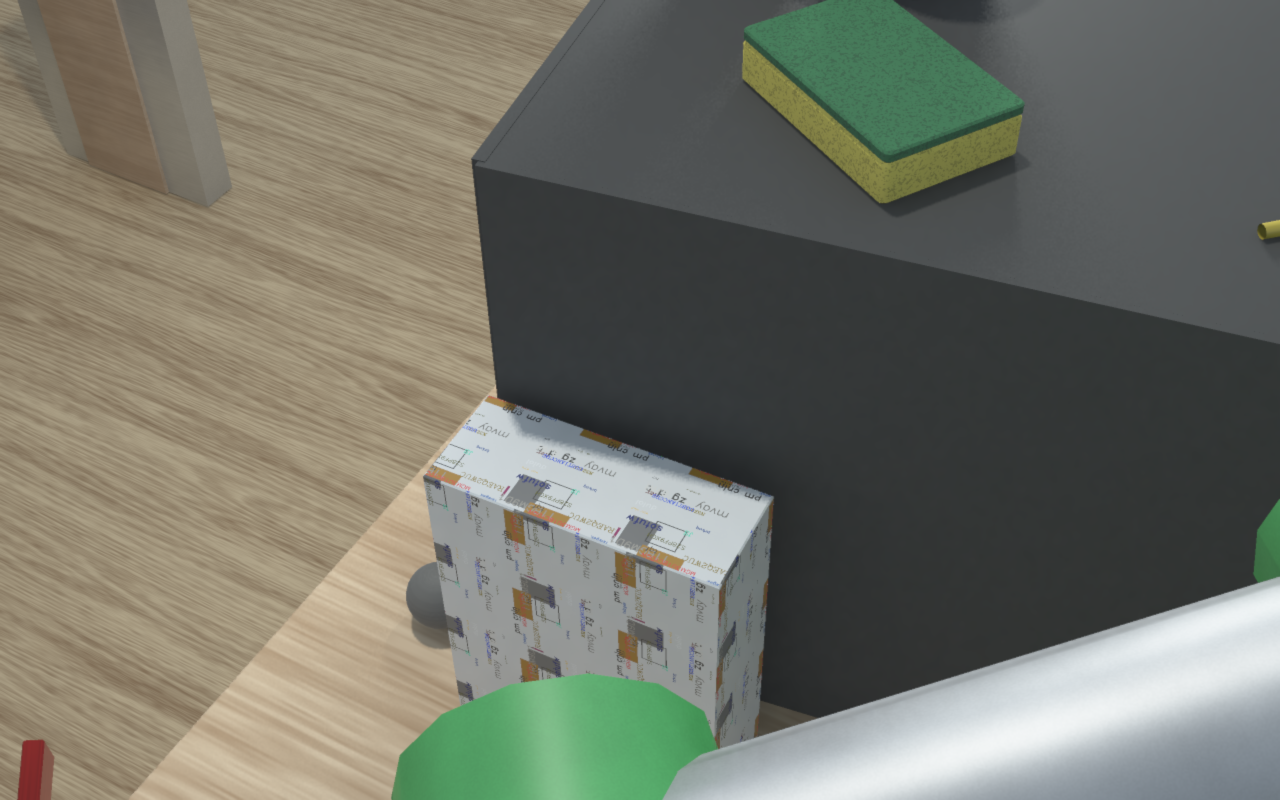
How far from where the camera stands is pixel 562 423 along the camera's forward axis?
78.3 centimetres

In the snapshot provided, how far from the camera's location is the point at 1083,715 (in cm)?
42.1

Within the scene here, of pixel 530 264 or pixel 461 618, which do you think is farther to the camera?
pixel 461 618

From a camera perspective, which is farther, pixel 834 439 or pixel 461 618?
pixel 461 618

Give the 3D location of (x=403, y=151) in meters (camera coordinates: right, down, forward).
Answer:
(-0.403, -0.423, 2.700)

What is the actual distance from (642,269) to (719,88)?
0.101 metres

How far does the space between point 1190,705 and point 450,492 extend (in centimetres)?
41.7

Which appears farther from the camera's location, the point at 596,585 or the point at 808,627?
the point at 808,627

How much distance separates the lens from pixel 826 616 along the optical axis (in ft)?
2.733

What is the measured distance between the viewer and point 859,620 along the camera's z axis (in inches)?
32.50

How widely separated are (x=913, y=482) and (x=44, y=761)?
42.2 centimetres

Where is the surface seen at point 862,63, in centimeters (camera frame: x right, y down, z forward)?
(9.9, -15.0, 70.8)

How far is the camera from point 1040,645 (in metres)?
0.787

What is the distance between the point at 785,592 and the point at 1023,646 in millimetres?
124

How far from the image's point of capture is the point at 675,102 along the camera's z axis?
29.06 inches

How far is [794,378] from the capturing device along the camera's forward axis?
724mm

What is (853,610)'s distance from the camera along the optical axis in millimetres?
822

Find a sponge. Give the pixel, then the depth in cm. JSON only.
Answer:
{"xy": [881, 94], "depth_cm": 69.1}
